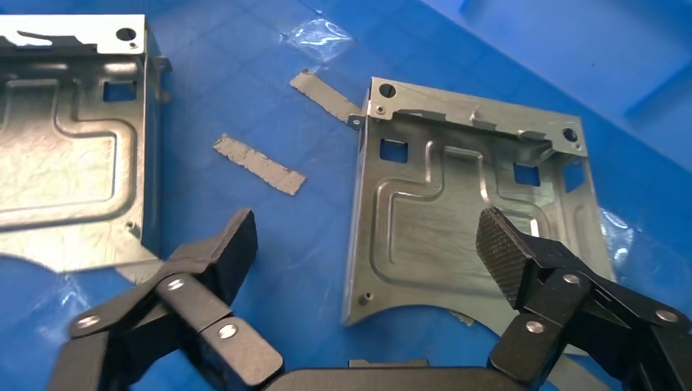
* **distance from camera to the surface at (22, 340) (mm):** 145
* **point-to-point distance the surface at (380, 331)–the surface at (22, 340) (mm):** 155
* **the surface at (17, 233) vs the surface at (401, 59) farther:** surface at (401, 59)
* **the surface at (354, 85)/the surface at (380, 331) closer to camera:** surface at (380, 331)
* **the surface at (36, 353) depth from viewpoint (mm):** 144
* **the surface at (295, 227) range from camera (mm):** 195
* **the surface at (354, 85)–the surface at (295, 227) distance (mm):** 107
